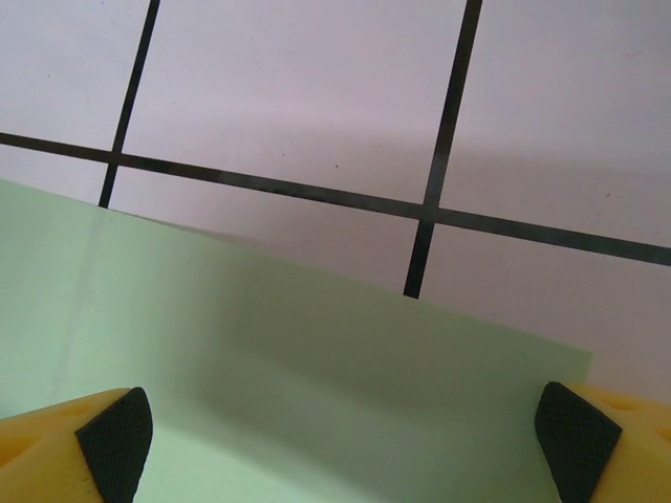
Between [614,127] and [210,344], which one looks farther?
[210,344]

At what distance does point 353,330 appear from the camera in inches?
4.18

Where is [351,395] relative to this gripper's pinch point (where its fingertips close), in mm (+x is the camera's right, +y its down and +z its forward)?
(2, 1, 12)

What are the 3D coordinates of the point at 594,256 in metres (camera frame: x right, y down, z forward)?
(0.059, 0.000, 0.094)

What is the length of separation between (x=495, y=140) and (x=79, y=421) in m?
0.107

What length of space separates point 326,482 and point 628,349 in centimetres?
7.8

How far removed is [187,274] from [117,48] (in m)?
0.080

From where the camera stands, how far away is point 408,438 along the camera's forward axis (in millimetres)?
100

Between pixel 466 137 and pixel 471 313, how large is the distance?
0.144ft

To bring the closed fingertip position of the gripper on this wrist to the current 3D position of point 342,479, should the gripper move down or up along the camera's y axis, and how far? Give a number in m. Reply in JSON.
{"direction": "down", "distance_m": 0.022}

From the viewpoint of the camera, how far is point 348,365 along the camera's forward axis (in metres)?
0.106

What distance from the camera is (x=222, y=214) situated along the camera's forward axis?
0.390ft

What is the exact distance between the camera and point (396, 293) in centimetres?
10.4

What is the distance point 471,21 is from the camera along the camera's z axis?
106mm

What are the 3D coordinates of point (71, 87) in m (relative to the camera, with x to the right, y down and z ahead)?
(-0.089, -0.057, 0.138)

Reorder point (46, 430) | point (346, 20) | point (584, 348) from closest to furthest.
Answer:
point (46, 430) < point (584, 348) < point (346, 20)

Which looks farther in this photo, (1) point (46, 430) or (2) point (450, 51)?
(2) point (450, 51)

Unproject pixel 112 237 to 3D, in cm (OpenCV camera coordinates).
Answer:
(-6.9, -0.6, 12.8)

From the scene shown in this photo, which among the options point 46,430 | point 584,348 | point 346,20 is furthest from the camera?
point 346,20

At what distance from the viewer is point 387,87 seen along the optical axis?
0.110m

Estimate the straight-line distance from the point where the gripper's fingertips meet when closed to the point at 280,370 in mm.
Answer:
24

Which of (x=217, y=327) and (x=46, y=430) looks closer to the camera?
(x=46, y=430)

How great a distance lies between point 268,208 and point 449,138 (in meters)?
0.051

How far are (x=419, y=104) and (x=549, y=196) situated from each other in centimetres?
4.0

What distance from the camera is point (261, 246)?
115mm

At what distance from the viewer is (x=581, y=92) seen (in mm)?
98

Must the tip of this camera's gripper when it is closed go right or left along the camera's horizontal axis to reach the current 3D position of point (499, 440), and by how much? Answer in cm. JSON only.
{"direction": "right", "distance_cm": 3.6}
